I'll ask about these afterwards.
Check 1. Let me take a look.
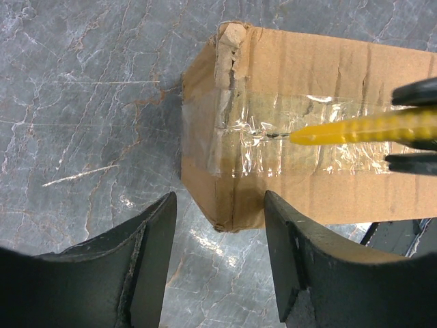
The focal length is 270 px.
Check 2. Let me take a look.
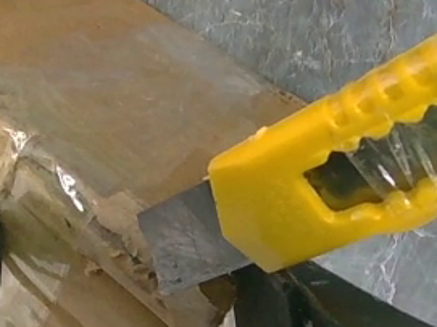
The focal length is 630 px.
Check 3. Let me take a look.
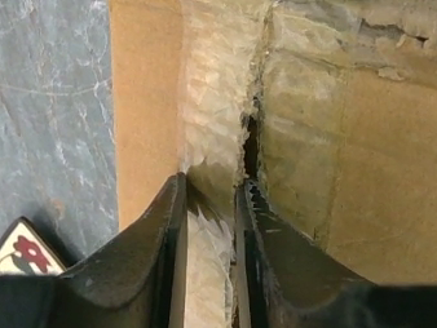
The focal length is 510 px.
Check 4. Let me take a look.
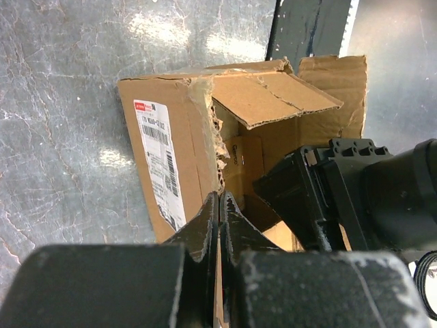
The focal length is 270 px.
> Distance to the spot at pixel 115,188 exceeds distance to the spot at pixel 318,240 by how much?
16 cm
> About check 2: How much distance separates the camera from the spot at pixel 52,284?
14 cm
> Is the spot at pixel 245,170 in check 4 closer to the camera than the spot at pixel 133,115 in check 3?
No
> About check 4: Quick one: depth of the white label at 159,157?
21 cm
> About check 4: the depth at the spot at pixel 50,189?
30 cm
